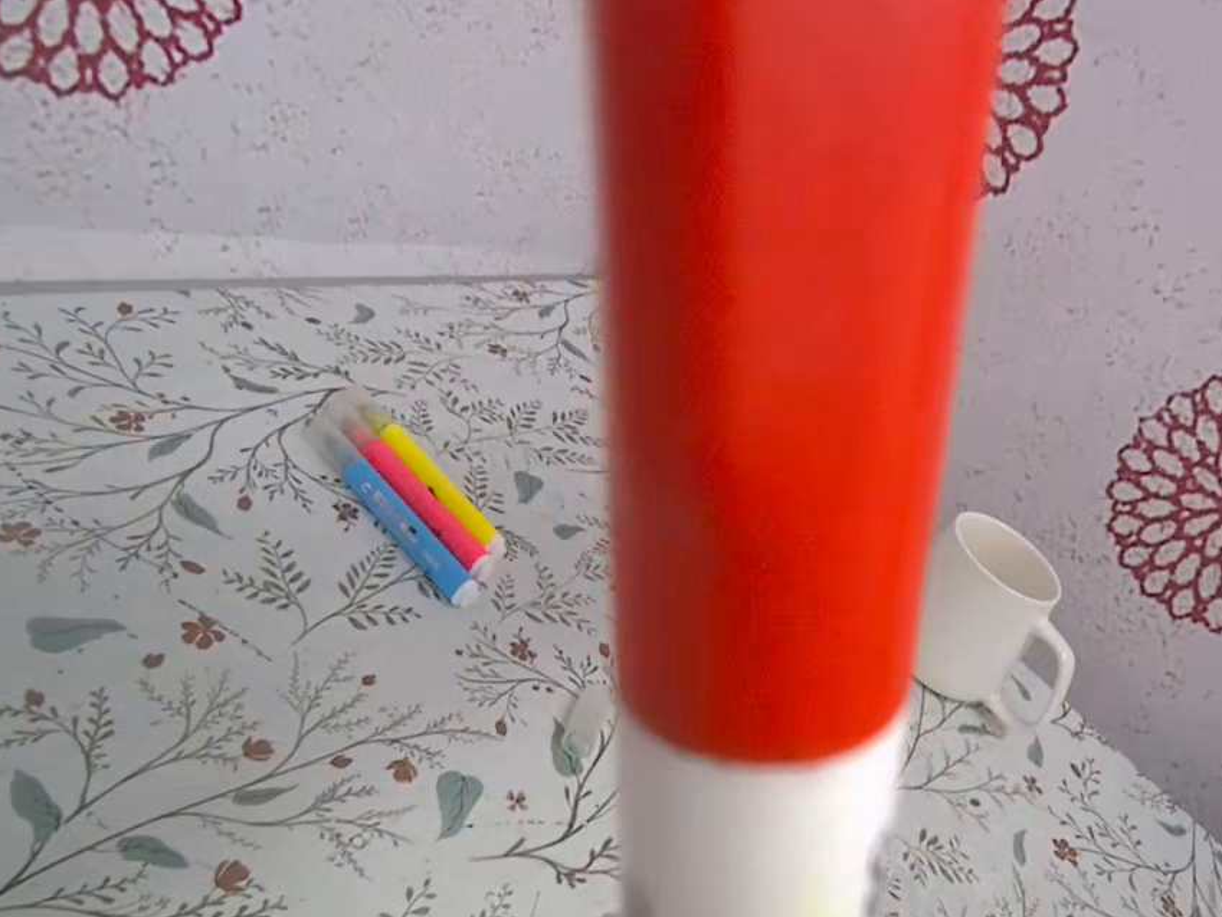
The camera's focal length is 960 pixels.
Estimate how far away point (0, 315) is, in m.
0.48
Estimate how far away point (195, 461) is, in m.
0.47
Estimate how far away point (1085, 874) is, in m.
0.57
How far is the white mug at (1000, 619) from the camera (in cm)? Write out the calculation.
Physical size ≈ 11.2 cm
Edge pixels: (987, 709), (1013, 531)
Apparent size = √((1013 - 987)² + (709 - 531)²) = 180 px
Distance = focal length · physical size / apparent size = 960 · 11.2 / 180 = 59.7 cm
